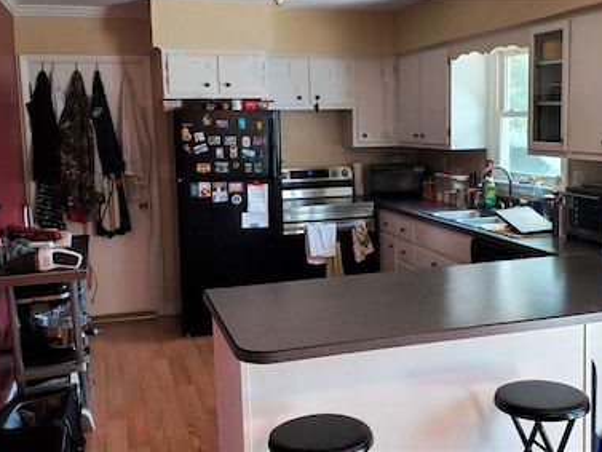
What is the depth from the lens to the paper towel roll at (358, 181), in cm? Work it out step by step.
Opposite edges: (357, 161), (361, 196)
Actual size across the line of sight ≈ 28.6 cm
Apparent size = √((361 - 357)² + (196 - 161)²) = 35 px
Focal length ≈ 740 px
Depth = focal length · actual size / apparent size = 740 · 28.6 / 35 = 604.7 cm
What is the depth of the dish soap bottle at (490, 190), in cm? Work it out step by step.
Opposite edges: (489, 176), (490, 208)
Actual size across the line of sight ≈ 21.0 cm
Apparent size = √((490 - 489)² + (208 - 176)²) = 32 px
Depth = focal length · actual size / apparent size = 740 · 21.0 / 32 = 485.6 cm
